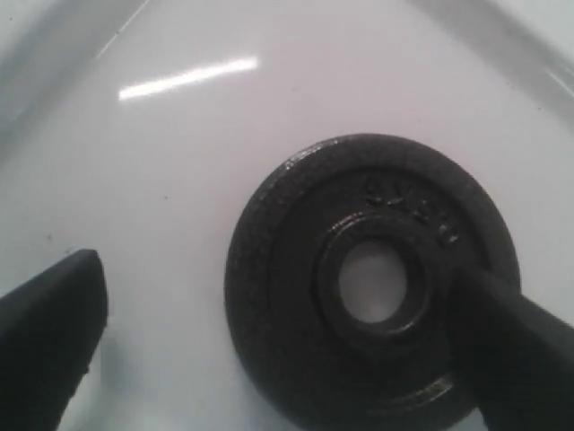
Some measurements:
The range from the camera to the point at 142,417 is 12.0cm.
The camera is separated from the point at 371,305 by 13.0cm.
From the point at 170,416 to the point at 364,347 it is 5.6cm.
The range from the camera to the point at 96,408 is 11.9cm.
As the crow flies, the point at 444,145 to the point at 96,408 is 12.5cm.
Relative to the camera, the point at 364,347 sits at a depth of 11.4cm.
